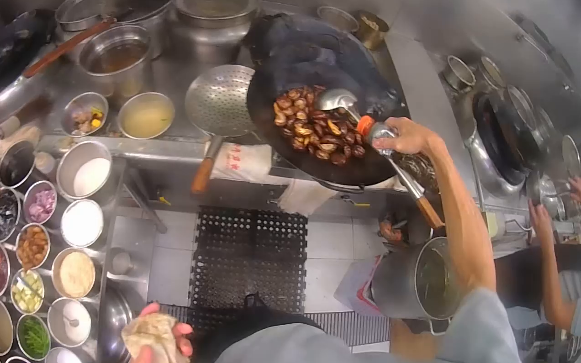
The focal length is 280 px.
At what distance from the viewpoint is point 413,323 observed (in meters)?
1.269

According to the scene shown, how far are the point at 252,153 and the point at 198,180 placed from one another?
0.179 m

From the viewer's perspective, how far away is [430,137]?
436 millimetres

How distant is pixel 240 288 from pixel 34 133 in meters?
1.118

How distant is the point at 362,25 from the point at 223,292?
55.56 inches

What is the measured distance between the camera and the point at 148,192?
93.6cm

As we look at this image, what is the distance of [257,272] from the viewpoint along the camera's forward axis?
4.407ft

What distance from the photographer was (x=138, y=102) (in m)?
0.749

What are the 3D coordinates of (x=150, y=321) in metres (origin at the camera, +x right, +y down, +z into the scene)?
(-0.171, 0.178, 0.290)

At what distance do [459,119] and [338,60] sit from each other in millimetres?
679

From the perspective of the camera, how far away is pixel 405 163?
1.704 ft

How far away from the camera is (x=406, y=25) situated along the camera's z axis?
1.723 m

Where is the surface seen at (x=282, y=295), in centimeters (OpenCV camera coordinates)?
(-2.8, 57.3, 133.5)

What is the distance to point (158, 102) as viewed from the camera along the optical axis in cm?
75.4

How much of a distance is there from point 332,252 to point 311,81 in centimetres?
97.2

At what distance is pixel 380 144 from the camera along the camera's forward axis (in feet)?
1.723

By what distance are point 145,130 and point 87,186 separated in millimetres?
274

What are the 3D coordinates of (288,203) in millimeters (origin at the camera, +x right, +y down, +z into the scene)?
(-7, 72, 916)

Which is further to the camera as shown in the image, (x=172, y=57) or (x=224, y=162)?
(x=172, y=57)
